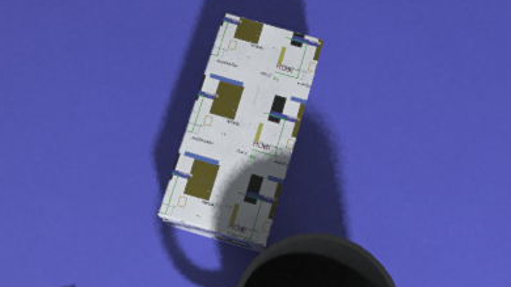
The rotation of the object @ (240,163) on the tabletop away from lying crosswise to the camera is 74 deg.
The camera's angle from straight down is 15 deg.
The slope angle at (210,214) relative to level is 0 deg.
